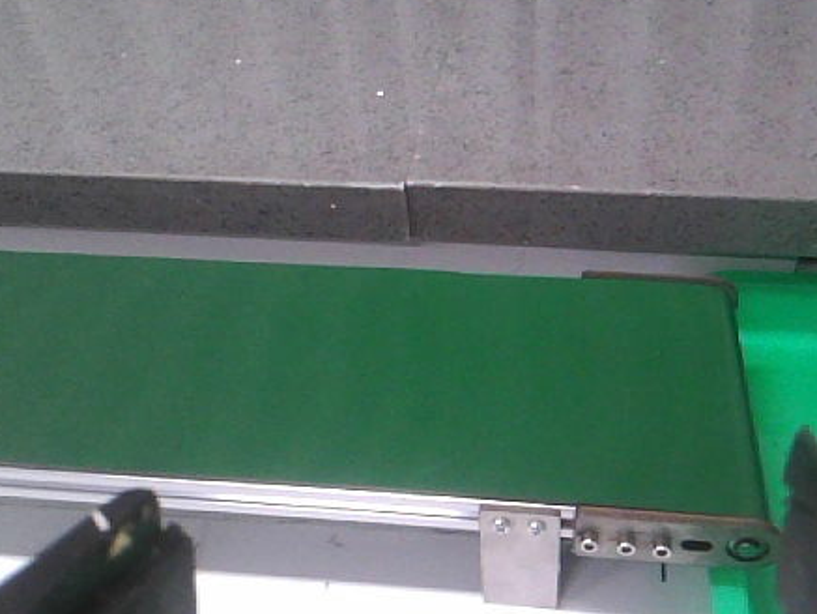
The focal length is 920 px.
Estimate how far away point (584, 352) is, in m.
0.442
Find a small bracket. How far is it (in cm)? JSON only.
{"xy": [522, 536], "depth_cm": 38.4}
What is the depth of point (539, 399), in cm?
42.0
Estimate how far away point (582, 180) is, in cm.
52.3
